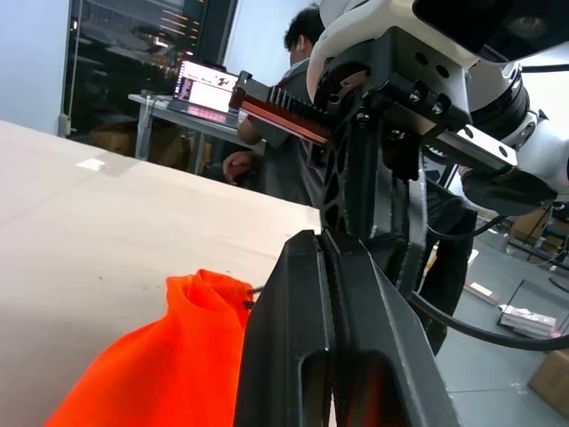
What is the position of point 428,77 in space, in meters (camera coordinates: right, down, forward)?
(0.047, -0.046, 0.115)

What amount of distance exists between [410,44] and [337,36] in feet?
0.098

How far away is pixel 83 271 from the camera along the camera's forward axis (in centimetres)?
28.6

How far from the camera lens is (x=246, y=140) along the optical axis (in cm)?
114.1

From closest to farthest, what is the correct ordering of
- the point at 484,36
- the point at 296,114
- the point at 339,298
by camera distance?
the point at 339,298, the point at 484,36, the point at 296,114

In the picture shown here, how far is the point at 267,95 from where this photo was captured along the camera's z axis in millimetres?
132

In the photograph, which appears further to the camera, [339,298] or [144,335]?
[144,335]

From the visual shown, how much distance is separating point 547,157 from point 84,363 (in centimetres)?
32.8

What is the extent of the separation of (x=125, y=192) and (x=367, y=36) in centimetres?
40.9

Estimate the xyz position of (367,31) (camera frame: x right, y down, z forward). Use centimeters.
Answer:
(3.1, -6.8, 12.8)

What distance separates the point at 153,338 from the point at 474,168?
190 millimetres

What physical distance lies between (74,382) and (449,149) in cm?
22.2

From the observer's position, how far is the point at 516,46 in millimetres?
107

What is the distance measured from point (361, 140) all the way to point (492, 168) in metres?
0.055

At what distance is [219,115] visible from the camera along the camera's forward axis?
1392 mm

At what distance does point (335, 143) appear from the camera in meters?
0.135

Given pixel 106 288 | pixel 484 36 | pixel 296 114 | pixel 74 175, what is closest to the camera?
pixel 484 36

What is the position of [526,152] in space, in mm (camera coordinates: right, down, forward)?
(170, -44, 243)

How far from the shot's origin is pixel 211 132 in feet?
4.144

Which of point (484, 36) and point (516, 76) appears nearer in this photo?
point (484, 36)

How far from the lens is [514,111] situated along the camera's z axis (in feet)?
0.732

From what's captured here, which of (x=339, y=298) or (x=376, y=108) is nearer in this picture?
(x=339, y=298)

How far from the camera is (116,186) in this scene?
1.530 feet
